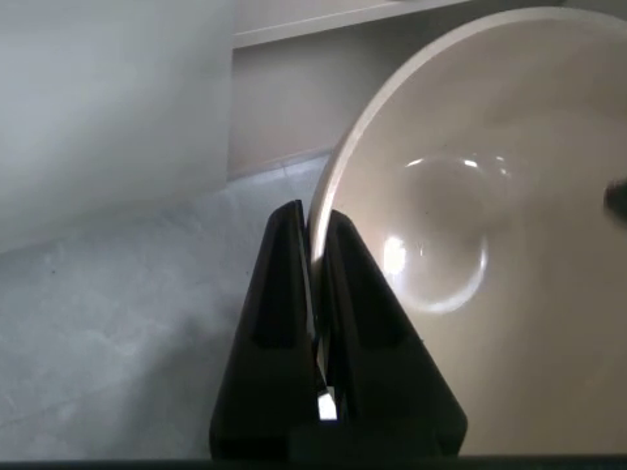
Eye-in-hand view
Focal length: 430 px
1. Is the distance from the camera to the bowl seen at (x=516, y=195) greater than the distance to the spot at (x=24, y=105)? Write 1 for yes and 0 for no.
0
2. Distance of the spot at (x=541, y=55) from the lens in centimeters? Round it.
14
3. Along the viewing direction, how far away is the spot at (x=594, y=199) in centimeters? Round it.
17
4. Need to know the nearer one: the spot at (x=594, y=122) or the spot at (x=153, y=409).
spot at (x=594, y=122)
5. please estimate depth for the spot at (x=598, y=286)
(Unit: centimeters) Round it.
17
6. Is distance camera to the spot at (x=524, y=304) smaller than 8 cm? Write 1 for yes and 0 for no.
0
7. Work out how far the spot at (x=598, y=286) is from the bowl seen at (x=516, y=195). (Unit: centimeters) Round it.
5
